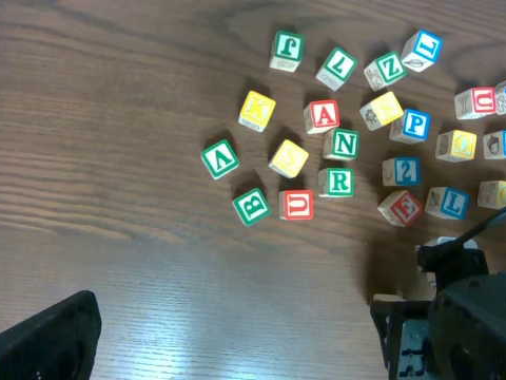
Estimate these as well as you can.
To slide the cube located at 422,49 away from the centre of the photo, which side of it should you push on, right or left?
Left
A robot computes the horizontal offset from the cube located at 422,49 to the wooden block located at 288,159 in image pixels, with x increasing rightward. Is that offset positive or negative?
Negative
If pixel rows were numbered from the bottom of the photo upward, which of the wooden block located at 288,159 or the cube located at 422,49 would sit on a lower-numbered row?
The wooden block
